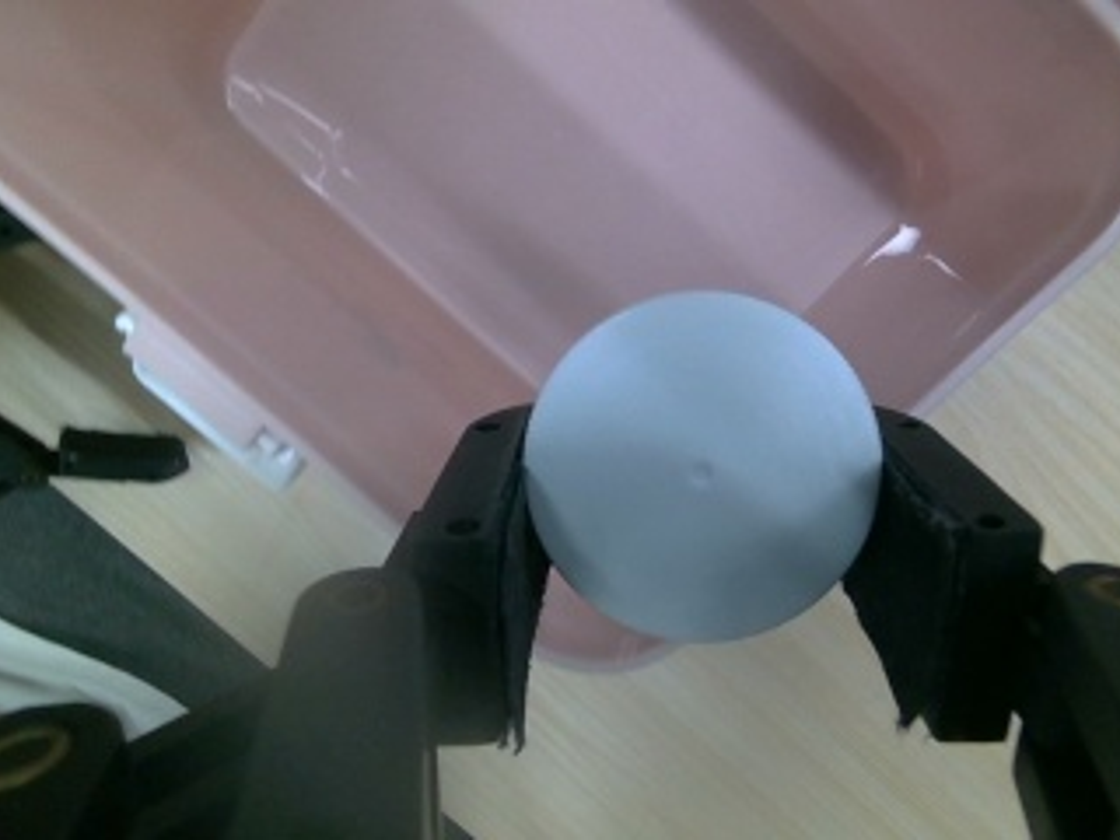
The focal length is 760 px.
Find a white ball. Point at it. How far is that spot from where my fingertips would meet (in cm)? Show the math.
Where the fingertips would meet: pixel (682, 463), depth ≈ 11.2 cm
White ball: pixel (701, 439), depth ≈ 8.3 cm
Forward = object depth - fingertip depth = 8.3 - 11.2 = -2.9 cm
Right of the fingertips ≈ 0.0 cm
Down from the fingertips ≈ -0.4 cm
Distance = √(forward² + right² + down²) = √((-2.9)² + 0.0² + (-0.4)²) = 2.9 cm
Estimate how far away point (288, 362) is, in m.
0.173
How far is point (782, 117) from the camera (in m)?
0.248
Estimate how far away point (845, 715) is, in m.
0.303
